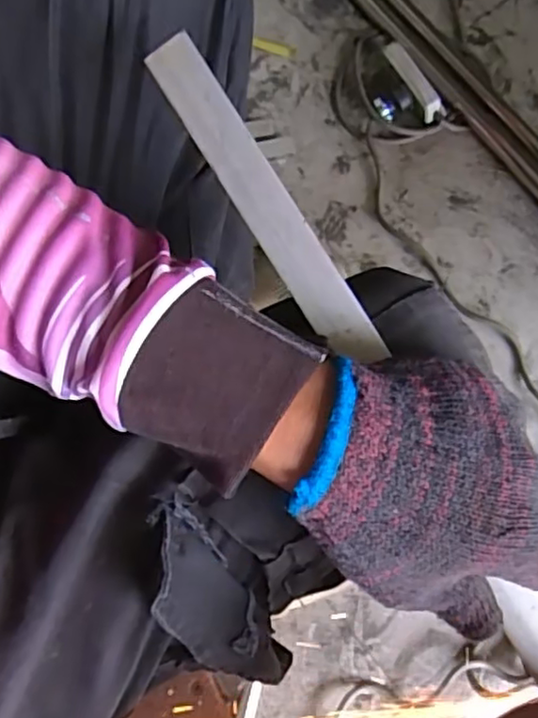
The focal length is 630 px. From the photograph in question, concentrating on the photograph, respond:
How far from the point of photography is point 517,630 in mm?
271

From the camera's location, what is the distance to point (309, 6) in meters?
0.892

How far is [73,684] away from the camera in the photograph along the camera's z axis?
309mm

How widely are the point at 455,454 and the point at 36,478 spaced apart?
0.685 feet

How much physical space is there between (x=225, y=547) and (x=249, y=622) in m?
0.046

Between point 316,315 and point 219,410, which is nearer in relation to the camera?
point 219,410

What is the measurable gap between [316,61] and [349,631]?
0.729 m

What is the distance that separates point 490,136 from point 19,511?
2.410 ft

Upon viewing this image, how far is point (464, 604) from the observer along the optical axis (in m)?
0.261

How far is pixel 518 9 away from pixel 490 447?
83.4 cm

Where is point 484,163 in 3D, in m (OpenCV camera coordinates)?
(0.289, -0.254, 0.805)

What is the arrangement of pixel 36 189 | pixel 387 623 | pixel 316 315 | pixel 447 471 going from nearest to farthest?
pixel 447 471 < pixel 36 189 < pixel 316 315 < pixel 387 623

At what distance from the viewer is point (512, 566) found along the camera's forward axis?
0.768 feet

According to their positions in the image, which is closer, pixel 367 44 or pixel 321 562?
pixel 321 562

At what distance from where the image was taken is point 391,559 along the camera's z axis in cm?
23.5

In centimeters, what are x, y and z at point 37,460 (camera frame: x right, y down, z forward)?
(-11.2, 5.3, 33.8)

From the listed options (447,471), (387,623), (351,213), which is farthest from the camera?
(351,213)

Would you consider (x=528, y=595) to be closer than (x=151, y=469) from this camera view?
Yes

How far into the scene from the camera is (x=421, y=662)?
25.89 inches

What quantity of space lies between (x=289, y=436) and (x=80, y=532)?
121 millimetres

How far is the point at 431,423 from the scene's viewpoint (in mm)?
244

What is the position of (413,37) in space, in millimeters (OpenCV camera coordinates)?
(201, -429, 849)

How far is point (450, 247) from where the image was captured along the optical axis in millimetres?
778
